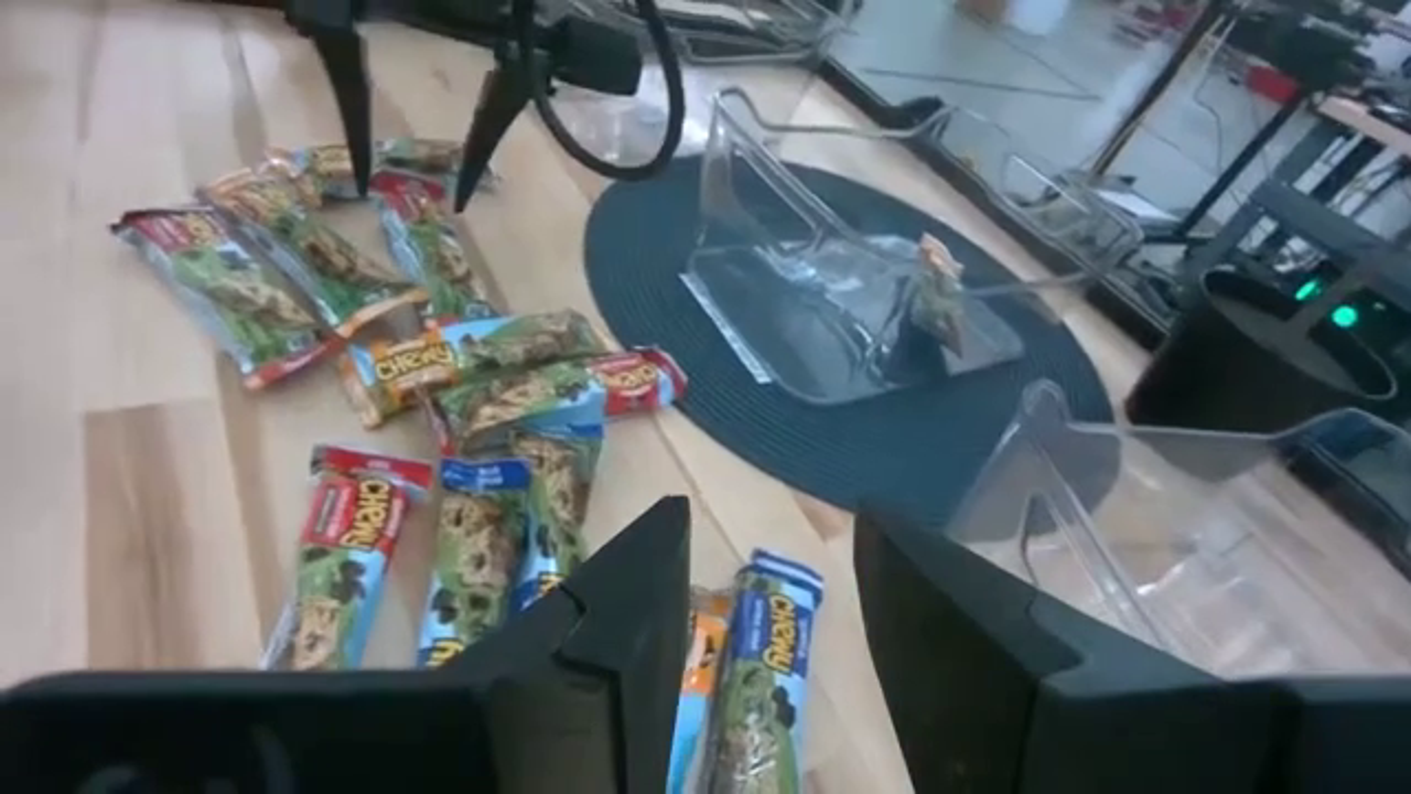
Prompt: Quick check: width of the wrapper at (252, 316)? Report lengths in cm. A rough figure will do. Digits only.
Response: 4

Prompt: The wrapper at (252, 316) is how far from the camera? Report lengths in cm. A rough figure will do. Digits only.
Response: 31

